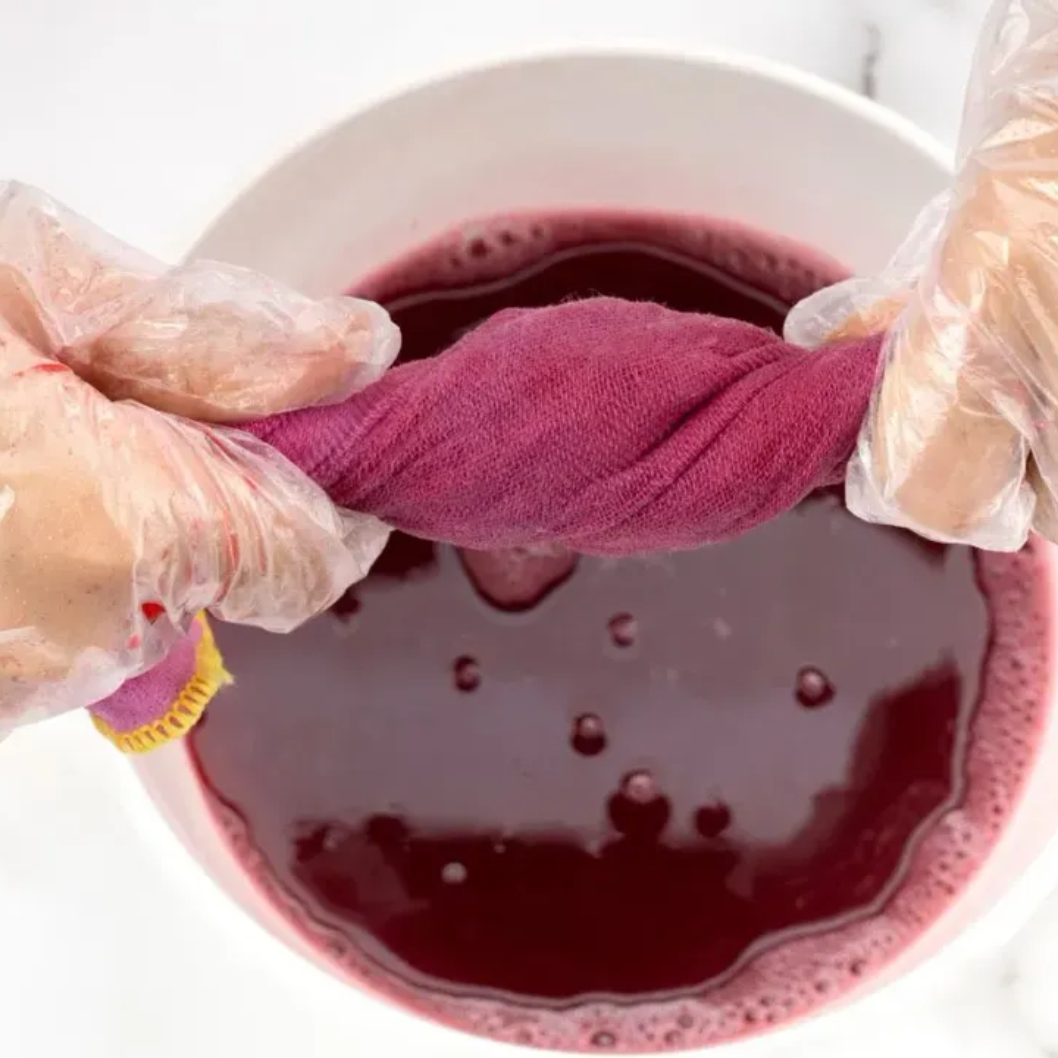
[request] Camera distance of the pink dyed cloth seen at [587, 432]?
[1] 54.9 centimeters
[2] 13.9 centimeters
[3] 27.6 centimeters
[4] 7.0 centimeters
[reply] 1
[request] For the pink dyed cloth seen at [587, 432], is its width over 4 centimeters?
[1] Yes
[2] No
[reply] 1
